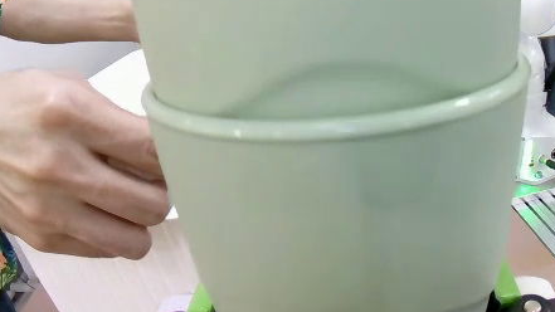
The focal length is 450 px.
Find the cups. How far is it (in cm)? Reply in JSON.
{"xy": [320, 111], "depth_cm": 6.5}
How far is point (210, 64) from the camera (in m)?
0.066
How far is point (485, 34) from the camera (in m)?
0.067
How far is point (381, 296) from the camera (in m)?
0.077
